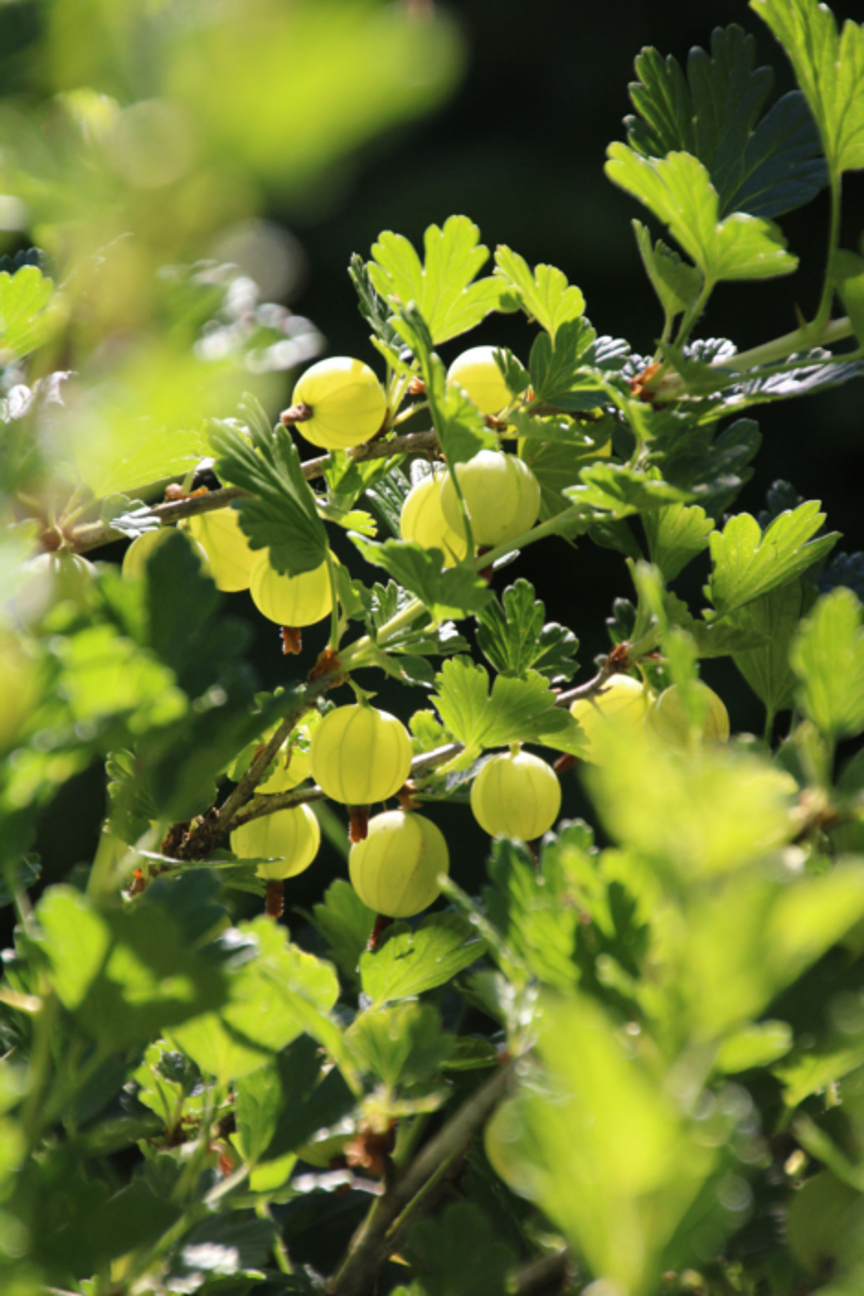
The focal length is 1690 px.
Operator: Let's figure out how wide the gooseberry @ 399,864 is. Use centimeters.
Robot: Just about 1.6 cm.
Operator: Estimate the distance from the camera to the lobed leaf @ 728,125. Use centimeters.
Robot: 27.8 cm from the camera.
Operator: Please work out how wide the pale yellow berry @ 361,754 is. Use centimeters.
Robot: Something like 1.6 cm.
